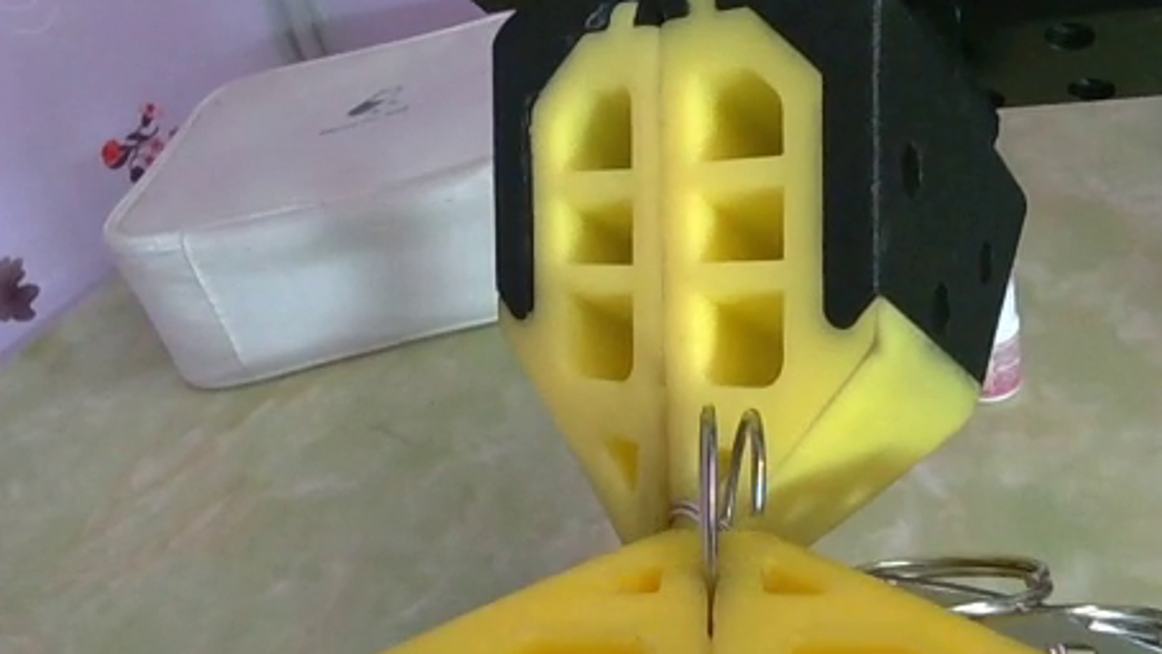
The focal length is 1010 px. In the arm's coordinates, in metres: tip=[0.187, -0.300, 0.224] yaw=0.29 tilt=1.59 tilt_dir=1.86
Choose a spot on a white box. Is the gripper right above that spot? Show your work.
White box: at (310, 226)
Going straight down, the gripper lands at: (711, 520)
Offset right in the image: about -0.226 m
Offset up in the image: about 0.346 m
Image right, in the arm's axes = (cos(yaw), sin(yaw)) = (cos(0.29), sin(0.29)) = (0.958, 0.286)
Image up, in the arm's axes = (-sin(yaw), cos(yaw)) = (-0.286, 0.958)
Move = offset right * image right + offset up * image up = -0.226 * (0.958, 0.286) + 0.346 * (-0.286, 0.958) = (-0.315, 0.267) m
Target = tip + move = (0.187, -0.300) + (-0.315, 0.267) = (-0.128, -0.033) m
Distance to move = sqrt((-0.315)^2 + 0.267^2) = 0.413 m
Lined up (within 0.02 m)? 0.413 >= 0.02, so no
